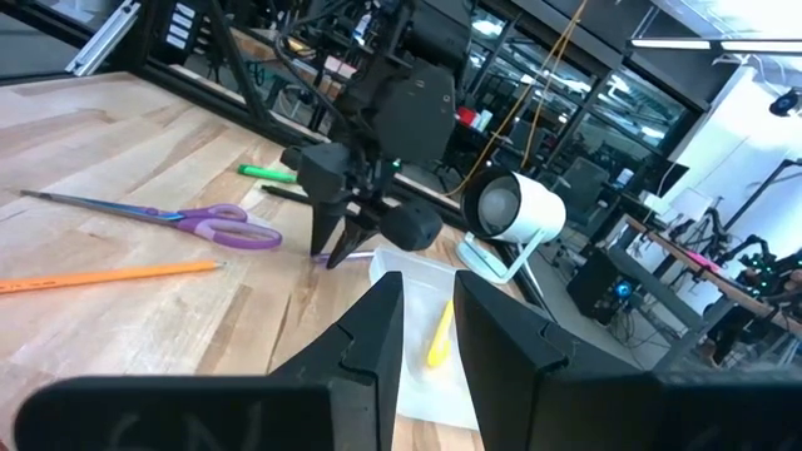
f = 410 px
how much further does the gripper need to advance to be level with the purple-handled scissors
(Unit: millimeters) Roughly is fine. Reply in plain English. Depth-wise, along the approach, the purple-handled scissors lies in front of the fingers by 276mm.
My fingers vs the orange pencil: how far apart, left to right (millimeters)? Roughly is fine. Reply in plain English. The lateral shift required before the jaws line up with the orange pencil is 210mm left.
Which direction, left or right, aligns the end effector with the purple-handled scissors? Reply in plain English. To grasp the purple-handled scissors, the jaws have to slide left.
